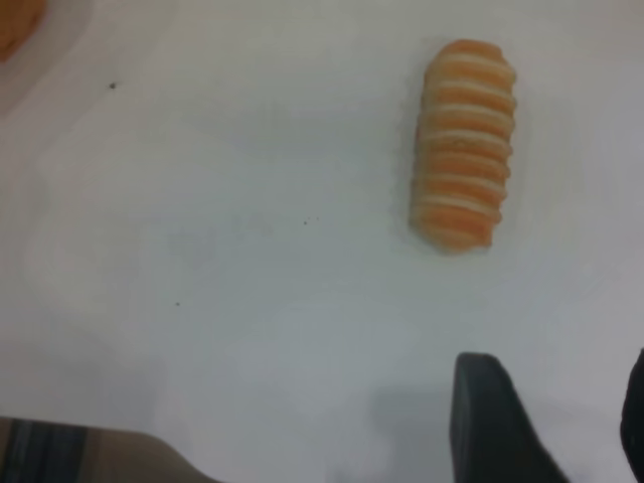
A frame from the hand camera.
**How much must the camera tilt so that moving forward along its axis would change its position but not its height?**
About 77°.

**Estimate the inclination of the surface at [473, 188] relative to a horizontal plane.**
About 14°.

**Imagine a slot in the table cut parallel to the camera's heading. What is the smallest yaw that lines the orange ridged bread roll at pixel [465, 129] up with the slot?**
About 11°.

